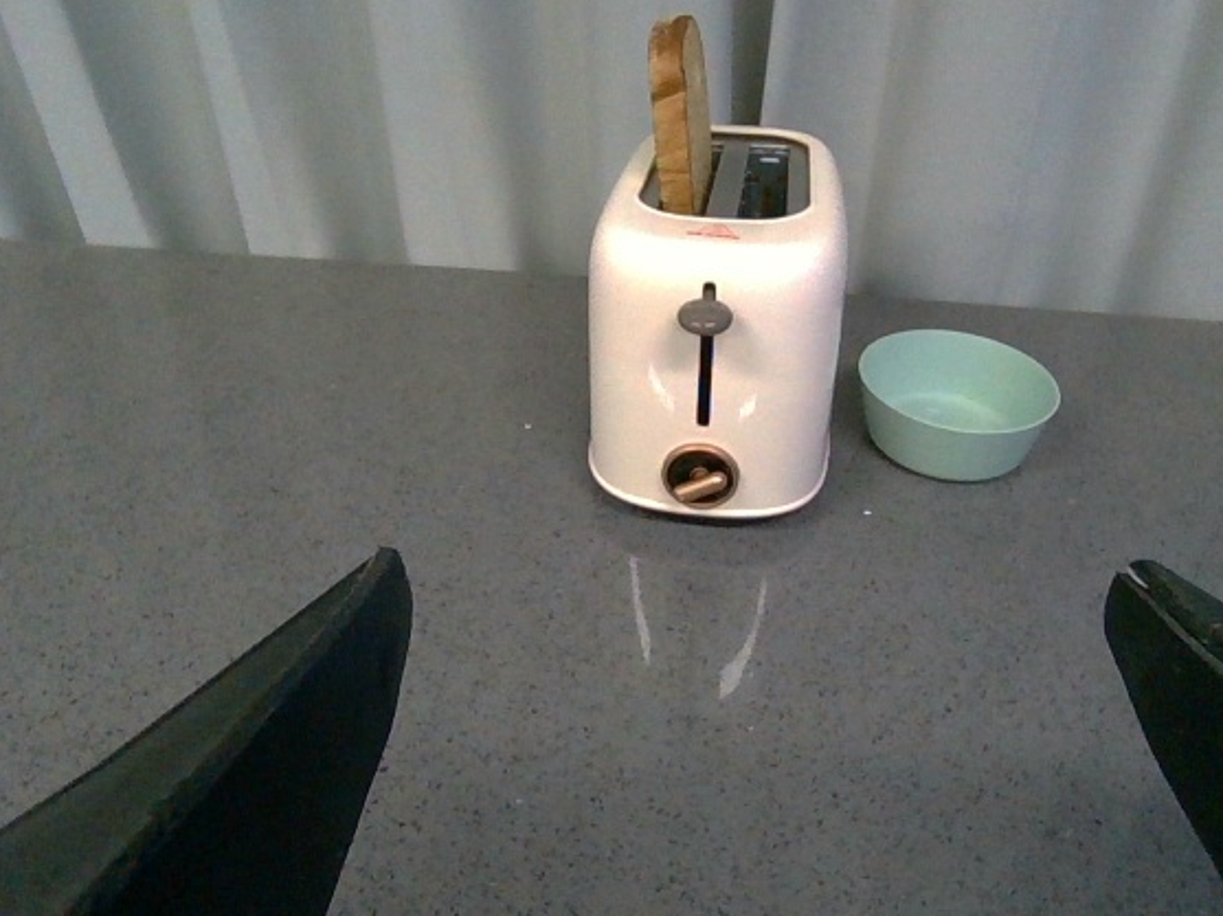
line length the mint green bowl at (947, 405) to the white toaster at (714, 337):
25 cm
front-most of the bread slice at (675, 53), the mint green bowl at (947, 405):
the bread slice
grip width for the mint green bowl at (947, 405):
11 cm
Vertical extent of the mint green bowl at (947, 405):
5 cm
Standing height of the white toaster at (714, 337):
16 cm
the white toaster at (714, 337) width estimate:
12 cm
